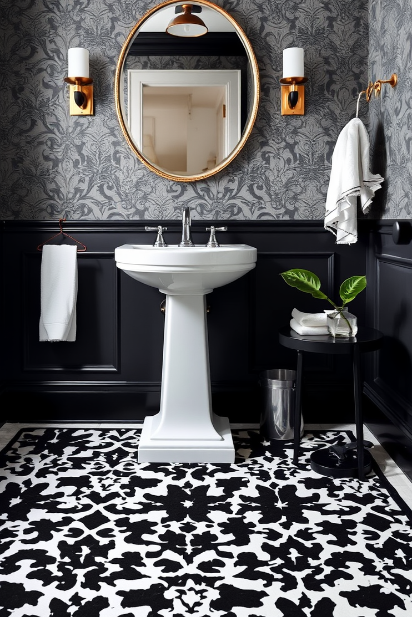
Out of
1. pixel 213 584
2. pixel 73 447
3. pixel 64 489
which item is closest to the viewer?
pixel 213 584

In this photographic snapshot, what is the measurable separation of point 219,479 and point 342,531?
53cm

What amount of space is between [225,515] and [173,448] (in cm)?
49

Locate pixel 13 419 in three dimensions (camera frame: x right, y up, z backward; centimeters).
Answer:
(-94, -54, -291)

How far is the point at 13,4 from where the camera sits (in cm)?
272

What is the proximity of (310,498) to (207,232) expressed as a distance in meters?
1.30

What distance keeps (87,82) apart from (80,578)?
2.11 metres

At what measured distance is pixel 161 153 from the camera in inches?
109

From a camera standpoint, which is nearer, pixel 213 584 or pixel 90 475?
pixel 213 584

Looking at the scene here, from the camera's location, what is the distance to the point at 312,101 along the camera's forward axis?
9.21 feet

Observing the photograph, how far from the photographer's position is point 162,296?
9.36ft

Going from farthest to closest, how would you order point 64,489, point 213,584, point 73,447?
point 73,447 > point 64,489 > point 213,584

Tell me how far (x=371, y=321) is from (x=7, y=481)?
171 centimetres

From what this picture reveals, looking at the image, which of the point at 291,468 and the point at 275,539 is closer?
the point at 275,539

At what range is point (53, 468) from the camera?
2347mm

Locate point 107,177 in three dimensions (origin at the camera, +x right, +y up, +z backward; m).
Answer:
(-0.47, 0.64, -2.82)

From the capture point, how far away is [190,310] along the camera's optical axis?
244 cm

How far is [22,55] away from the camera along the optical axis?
2.75 m

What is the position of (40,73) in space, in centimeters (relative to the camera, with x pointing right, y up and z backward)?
(-79, 113, -276)

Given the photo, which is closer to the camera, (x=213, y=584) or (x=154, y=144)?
(x=213, y=584)

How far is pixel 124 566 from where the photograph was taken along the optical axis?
5.58 ft

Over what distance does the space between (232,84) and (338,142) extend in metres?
0.59

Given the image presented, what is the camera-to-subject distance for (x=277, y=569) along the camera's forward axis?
1.70 meters
